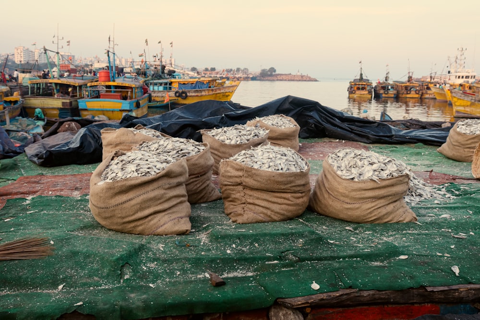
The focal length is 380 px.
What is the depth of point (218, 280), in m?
2.283
